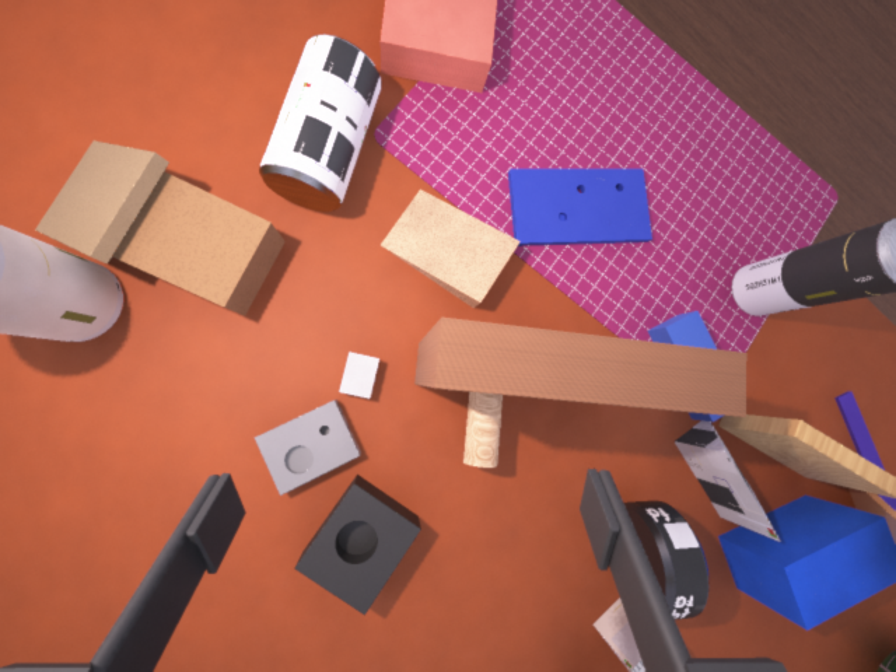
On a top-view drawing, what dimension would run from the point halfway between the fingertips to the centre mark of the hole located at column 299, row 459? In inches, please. 3.3 in
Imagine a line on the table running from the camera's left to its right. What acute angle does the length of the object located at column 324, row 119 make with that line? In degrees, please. 74 degrees
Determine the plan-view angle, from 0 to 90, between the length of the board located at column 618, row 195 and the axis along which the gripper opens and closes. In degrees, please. 4 degrees
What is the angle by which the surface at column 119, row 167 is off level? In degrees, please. 33 degrees
